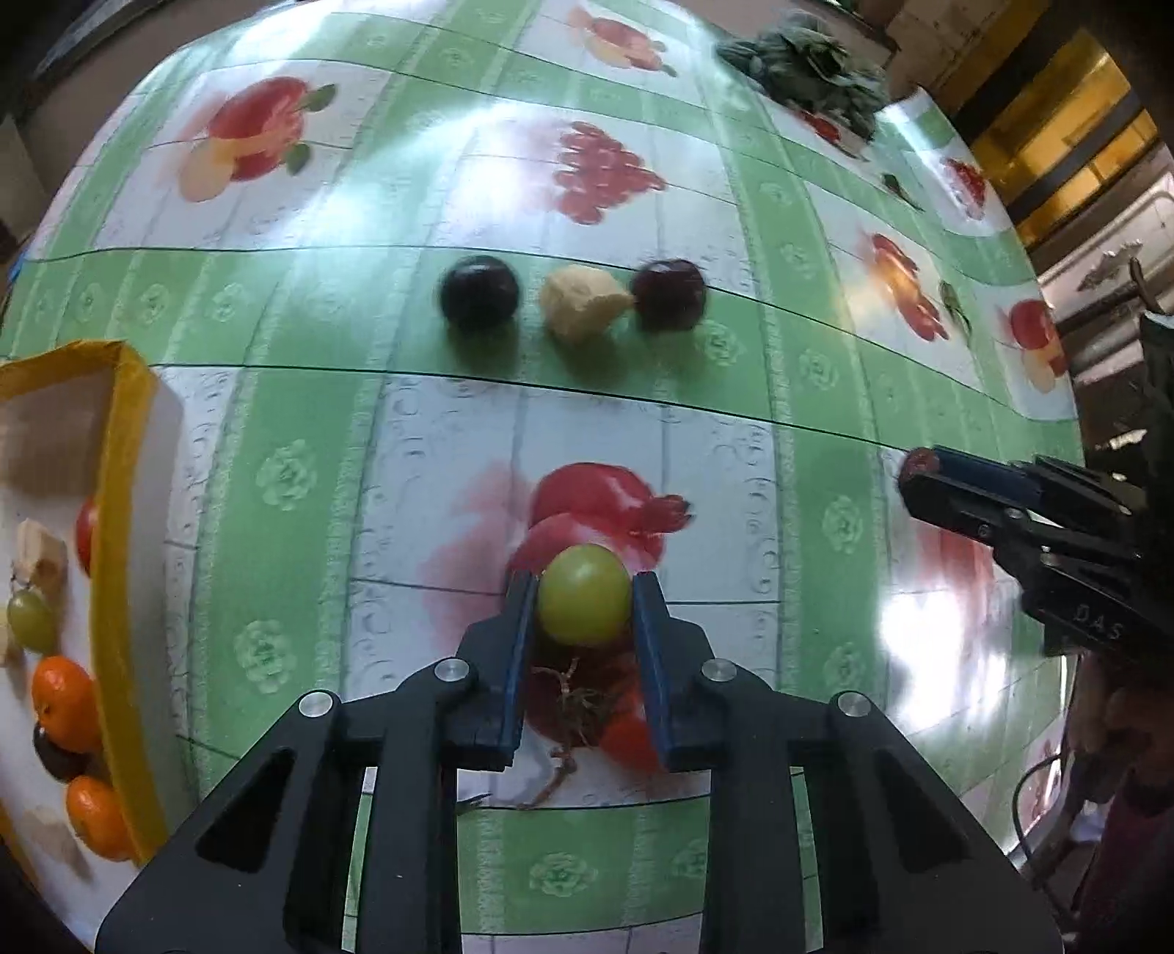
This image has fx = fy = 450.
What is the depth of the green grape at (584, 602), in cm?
11.9
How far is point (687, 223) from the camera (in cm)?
18.6
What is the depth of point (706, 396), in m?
0.161
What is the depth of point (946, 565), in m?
0.170
